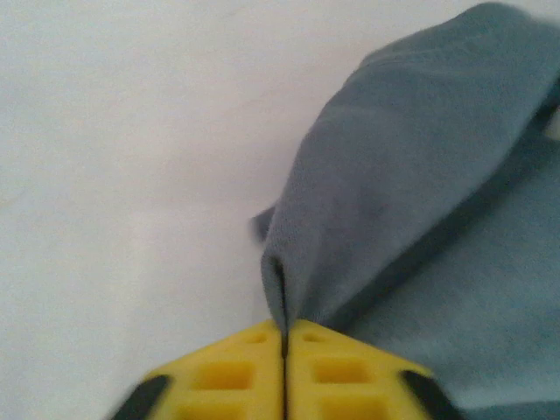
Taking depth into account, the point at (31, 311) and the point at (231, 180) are 14.0 centimetres apart.
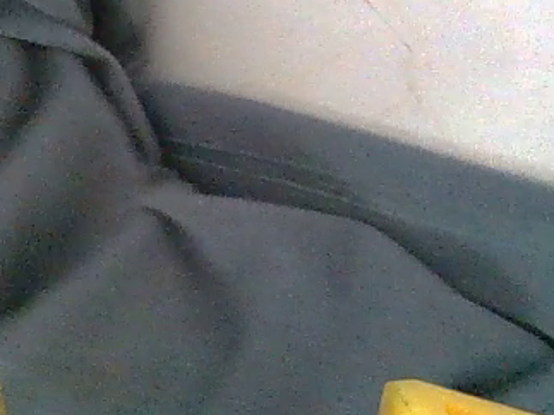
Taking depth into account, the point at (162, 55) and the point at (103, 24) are 2.0 centimetres apart.
